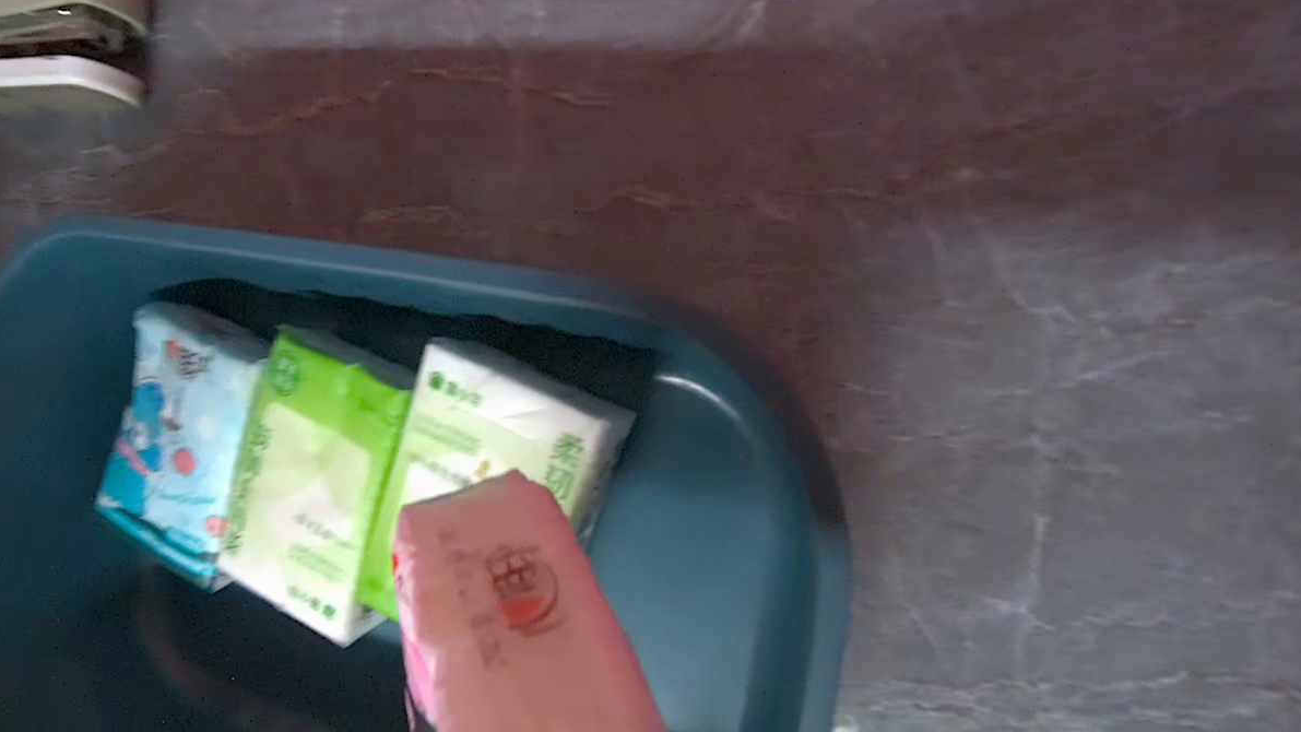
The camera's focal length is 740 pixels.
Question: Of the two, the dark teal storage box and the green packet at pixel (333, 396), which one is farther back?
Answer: the dark teal storage box

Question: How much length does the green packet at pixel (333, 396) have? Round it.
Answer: 8 cm

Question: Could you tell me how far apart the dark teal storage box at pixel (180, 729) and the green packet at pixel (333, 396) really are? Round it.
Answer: 13 cm

